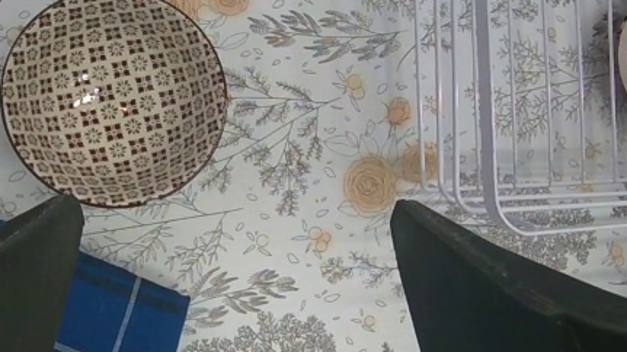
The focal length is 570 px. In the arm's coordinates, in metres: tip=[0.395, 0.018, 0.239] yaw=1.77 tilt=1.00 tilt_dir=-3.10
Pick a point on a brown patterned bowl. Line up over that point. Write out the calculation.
Brown patterned bowl: pixel (114, 79)
Where the gripper would land: (155, 204)
Error right in the image ≈ -0.027 m
Error up in the image ≈ 0.077 m
Image right, in the arm's axes = (cos(yaw), sin(yaw)) = (cos(1.77), sin(1.77)) = (-0.198, 0.980)
Image up, in the arm's axes = (-sin(yaw), cos(yaw)) = (-0.980, -0.198)
Move = error right · image right + error up · image up = -0.027 · (-0.198, 0.980) + 0.077 · (-0.980, -0.198) = (-0.070, -0.042) m
New position = tip + move = (0.395, 0.018) + (-0.070, -0.042) = (0.325, -0.024) m
Length of the move = √((-0.070)² + (-0.042)²) = 0.082 m
Lined up already (within 0.02 m)? 0.082 ≥ 0.02, so no
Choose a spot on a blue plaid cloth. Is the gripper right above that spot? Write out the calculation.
Blue plaid cloth: pixel (124, 322)
Where the gripper would land: (155, 204)
Error right in the image ≈ -0.019 m
Error up in the image ≈ -0.067 m
Image right, in the arm's axes = (cos(yaw), sin(yaw)) = (cos(1.77), sin(1.77)) = (-0.198, 0.980)
Image up, in the arm's axes = (-sin(yaw), cos(yaw)) = (-0.980, -0.198)
Move = error right · image right + error up · image up = -0.019 · (-0.198, 0.980) + (-0.067) · (-0.980, -0.198) = (0.069, -0.005) m
New position = tip + move = (0.395, 0.018) + (0.069, -0.005) = (0.464, 0.013) m
Length of the move = √(0.069² + (-0.005)²) = 0.069 m
Lined up (within 0.02 m)? 0.069 ≥ 0.02, so no
